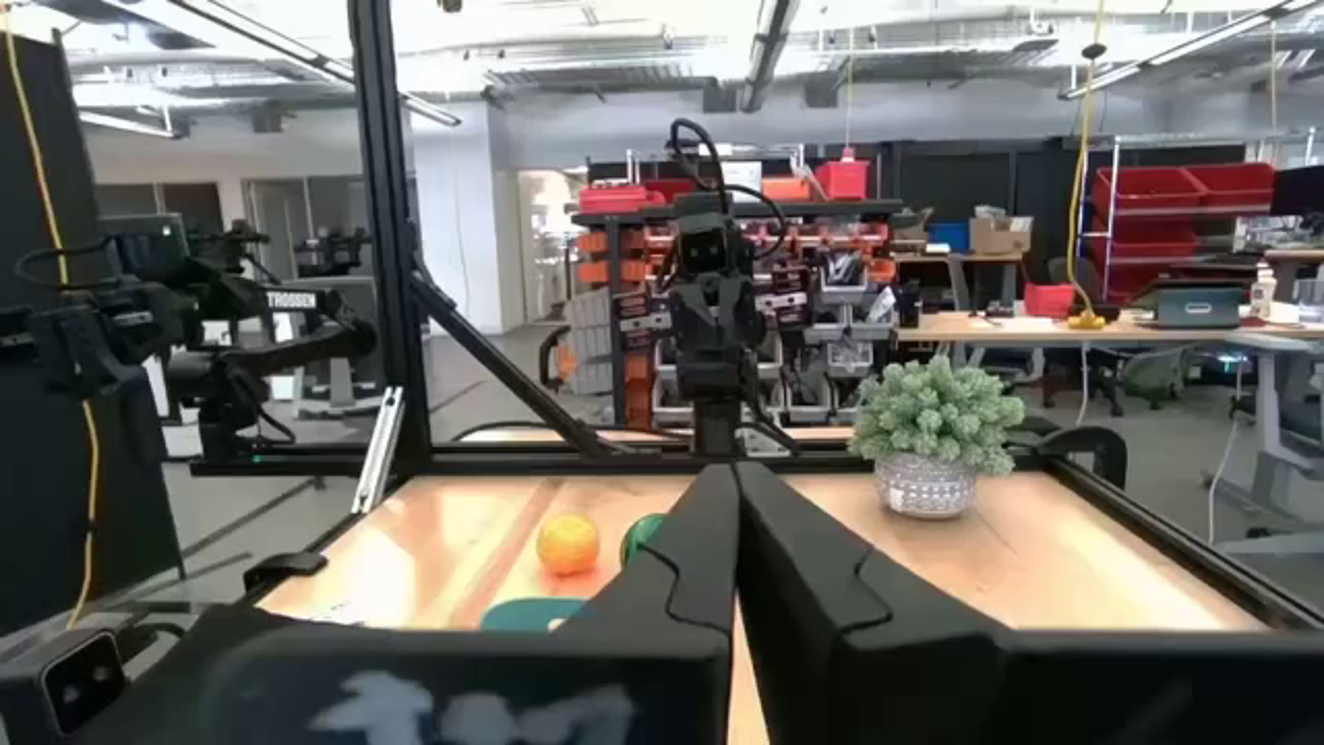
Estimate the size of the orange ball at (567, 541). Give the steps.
True span ≈ 4.7 cm
Endpoints: (567, 514), (567, 574)
Apparent span = 574 − 514 = 60 px
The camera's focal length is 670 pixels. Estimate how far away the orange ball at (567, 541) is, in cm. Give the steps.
Depth = focal length × true span ÷ apparent span = 670 × 4.7 ÷ 60 = 52.5 cm
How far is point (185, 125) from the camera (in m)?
4.38
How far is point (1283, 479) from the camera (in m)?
2.19
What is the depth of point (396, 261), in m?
0.73
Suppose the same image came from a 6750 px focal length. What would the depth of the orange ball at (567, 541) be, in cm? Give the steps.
Depth = focal length × true span ÷ apparent span = 6750 × 4.7 ÷ 60 = 528.8 cm
